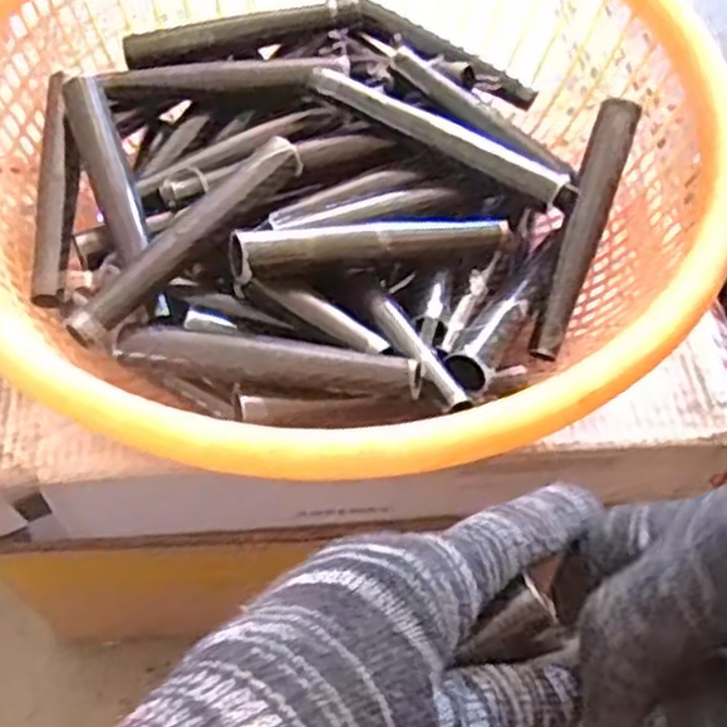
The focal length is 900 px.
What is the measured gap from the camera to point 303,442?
0.340 metres

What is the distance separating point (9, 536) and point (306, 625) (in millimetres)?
349

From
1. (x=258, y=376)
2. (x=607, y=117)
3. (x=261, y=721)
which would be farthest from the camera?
(x=607, y=117)

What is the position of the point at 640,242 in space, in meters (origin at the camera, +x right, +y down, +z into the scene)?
(0.153, -0.067, 0.503)

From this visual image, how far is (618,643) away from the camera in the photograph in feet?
0.793

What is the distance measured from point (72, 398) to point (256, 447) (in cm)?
7.7

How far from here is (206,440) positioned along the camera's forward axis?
0.342 m

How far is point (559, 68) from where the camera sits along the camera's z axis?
562 millimetres

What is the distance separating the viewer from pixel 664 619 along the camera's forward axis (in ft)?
0.781

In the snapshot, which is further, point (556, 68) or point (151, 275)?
point (556, 68)

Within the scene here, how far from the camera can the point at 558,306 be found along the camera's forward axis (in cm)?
48.0

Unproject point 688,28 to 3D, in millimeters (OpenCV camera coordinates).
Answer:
(168, -174, 471)

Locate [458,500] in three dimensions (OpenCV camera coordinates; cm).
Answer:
(5.4, 7.8, 51.5)

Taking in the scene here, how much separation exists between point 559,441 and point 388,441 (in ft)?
0.593

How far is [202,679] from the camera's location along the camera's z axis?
22.0 cm

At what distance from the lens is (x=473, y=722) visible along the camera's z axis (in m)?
0.240

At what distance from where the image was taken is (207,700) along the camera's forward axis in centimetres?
21.3

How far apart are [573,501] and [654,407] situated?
0.777 ft

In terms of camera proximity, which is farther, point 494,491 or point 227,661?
point 494,491

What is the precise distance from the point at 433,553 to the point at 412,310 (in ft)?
0.735

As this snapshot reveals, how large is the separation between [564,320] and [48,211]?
0.283m

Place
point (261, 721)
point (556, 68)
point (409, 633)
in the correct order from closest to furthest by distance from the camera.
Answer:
point (261, 721) → point (409, 633) → point (556, 68)

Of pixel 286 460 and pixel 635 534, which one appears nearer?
pixel 635 534
